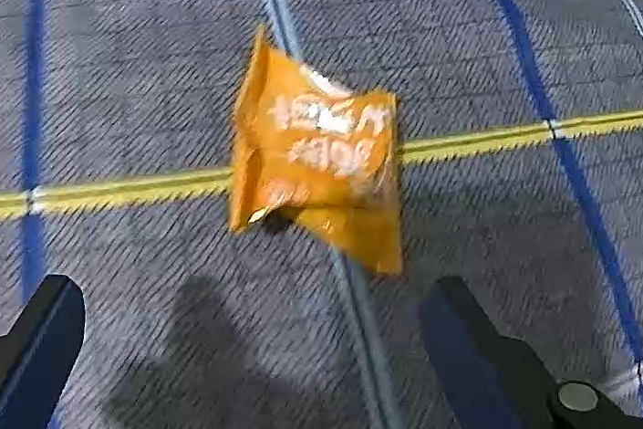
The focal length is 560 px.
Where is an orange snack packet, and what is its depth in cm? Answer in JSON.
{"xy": [313, 156], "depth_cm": 17.1}
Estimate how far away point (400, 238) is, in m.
0.185
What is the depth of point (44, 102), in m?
0.206
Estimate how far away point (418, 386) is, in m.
0.161
